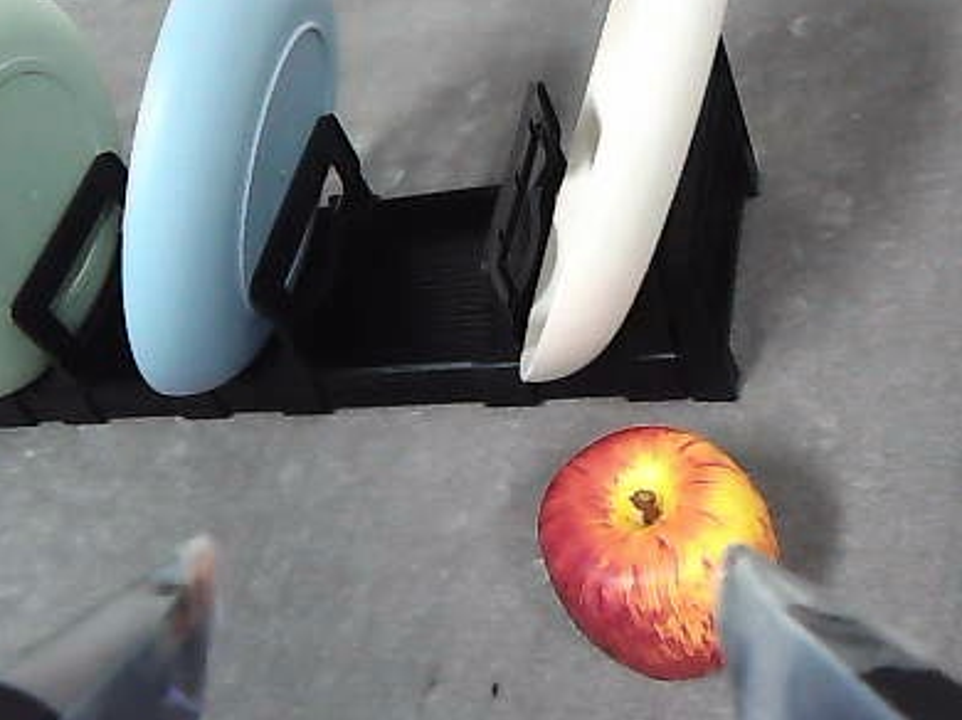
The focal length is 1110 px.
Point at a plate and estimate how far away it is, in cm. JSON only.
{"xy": [240, 82], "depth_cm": 37.2}
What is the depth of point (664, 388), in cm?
42.1
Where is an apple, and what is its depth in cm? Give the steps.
Position in the image: (640, 516)
Edge pixels: (599, 646), (705, 439)
Apparent size = sqrt((705 - 599)^2 + (646 - 439)^2) = 233 px
Actual size ≈ 6.9 cm
Distance = focal length * actual size / apparent size = 1110 * 6.9 / 233 = 32.9 cm
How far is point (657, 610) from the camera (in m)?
0.314
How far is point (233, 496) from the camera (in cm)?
47.8
